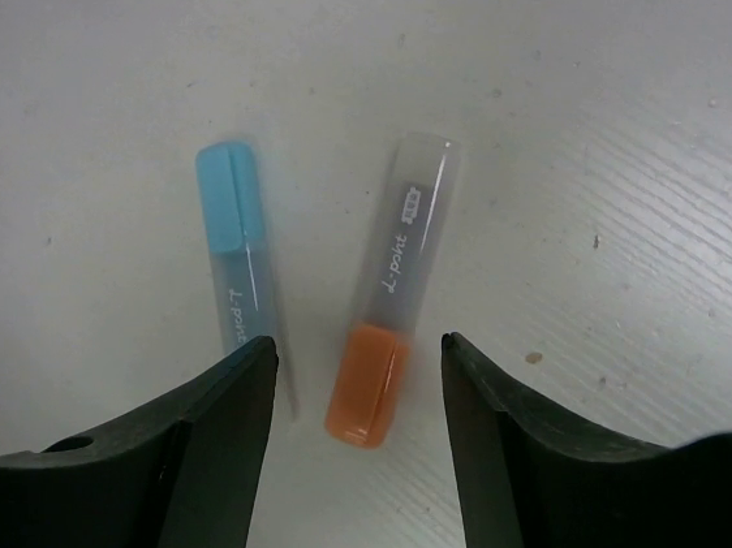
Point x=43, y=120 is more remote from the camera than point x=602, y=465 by 19.9 centimeters.
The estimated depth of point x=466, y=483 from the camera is 10.7 centimeters.
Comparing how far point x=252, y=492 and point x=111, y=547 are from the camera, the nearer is point x=111, y=547.
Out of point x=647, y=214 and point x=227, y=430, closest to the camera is point x=227, y=430.
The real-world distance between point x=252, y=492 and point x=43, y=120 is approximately 21.2 centimeters.
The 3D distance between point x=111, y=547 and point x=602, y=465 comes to 5.5 centimeters.
